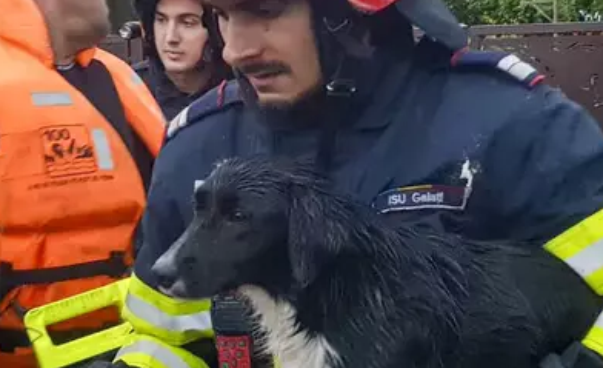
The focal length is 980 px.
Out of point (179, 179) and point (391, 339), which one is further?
point (179, 179)

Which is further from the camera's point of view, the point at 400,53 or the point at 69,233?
the point at 69,233

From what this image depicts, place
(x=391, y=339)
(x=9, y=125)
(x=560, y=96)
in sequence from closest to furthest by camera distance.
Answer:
(x=391, y=339)
(x=560, y=96)
(x=9, y=125)

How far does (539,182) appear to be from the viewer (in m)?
1.59

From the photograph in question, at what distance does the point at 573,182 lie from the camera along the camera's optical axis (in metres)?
1.58

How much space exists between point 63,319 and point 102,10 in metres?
1.11

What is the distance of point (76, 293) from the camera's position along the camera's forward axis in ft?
8.77

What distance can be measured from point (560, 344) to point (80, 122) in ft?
5.27

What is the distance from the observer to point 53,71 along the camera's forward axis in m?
2.76

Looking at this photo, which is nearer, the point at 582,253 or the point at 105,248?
the point at 582,253

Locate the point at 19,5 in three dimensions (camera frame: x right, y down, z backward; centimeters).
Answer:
(-78, -49, -272)

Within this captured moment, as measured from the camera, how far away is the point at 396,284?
4.86ft

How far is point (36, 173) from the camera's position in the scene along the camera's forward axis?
260cm

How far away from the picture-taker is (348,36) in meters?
1.64

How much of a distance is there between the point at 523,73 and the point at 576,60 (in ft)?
19.0

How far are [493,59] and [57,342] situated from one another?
1349mm

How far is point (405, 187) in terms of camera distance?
160 cm

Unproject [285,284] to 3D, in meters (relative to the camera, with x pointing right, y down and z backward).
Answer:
(-0.02, 0.15, -1.52)

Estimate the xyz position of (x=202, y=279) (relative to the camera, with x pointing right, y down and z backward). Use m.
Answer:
(-0.15, 0.15, -1.52)

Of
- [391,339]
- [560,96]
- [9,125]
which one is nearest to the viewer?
[391,339]

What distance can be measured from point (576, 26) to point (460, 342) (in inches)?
240

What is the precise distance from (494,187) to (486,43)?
19.5 ft

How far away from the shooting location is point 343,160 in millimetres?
1644
